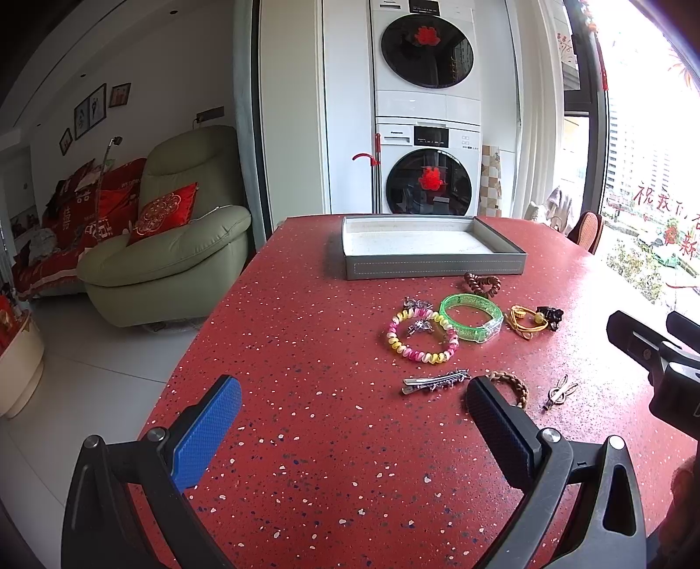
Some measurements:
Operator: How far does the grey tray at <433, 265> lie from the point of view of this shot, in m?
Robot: 0.367 m.
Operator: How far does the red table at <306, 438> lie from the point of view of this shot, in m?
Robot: 0.179 m.
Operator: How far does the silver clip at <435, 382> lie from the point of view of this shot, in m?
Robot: 0.210 m.
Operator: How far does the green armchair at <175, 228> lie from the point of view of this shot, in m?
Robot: 1.019 m.
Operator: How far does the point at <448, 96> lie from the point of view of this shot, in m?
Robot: 1.066 m.
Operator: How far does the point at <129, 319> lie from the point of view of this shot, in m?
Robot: 0.987 m.
